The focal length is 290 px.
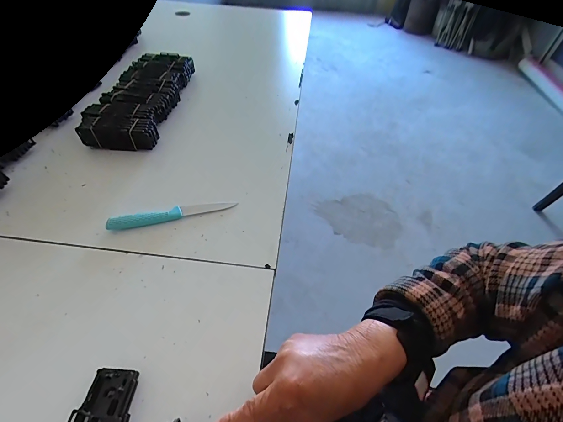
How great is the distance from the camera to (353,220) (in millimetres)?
1478

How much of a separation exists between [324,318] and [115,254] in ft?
2.986

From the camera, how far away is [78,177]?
1.576ft

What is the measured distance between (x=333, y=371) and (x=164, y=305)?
0.212 metres

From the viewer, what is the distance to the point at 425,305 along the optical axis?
288 millimetres

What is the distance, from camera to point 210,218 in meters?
0.435

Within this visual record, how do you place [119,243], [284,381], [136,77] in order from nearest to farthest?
[284,381]
[119,243]
[136,77]

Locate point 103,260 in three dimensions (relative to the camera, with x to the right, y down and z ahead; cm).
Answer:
(-23.5, 6.5, 37.8)

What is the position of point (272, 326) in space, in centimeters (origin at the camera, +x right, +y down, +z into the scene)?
(-3.4, 41.9, 103.9)

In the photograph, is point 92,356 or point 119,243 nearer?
point 92,356

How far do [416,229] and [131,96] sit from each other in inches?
52.88

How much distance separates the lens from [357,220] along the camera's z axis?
58.11 inches

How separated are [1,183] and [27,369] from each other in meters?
0.298

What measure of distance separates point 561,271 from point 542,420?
111 mm

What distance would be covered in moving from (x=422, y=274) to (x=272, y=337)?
0.808m

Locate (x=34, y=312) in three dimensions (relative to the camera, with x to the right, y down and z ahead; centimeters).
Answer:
(-28.4, 11.7, 32.9)

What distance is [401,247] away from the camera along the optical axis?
1.341 metres

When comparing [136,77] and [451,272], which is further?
[136,77]

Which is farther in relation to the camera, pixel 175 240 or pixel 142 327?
pixel 175 240

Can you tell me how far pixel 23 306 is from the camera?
333mm

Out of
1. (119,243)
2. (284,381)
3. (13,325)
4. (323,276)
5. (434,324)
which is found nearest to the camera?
(284,381)

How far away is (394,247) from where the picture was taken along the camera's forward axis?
1.345 meters

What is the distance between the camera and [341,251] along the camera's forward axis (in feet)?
4.415
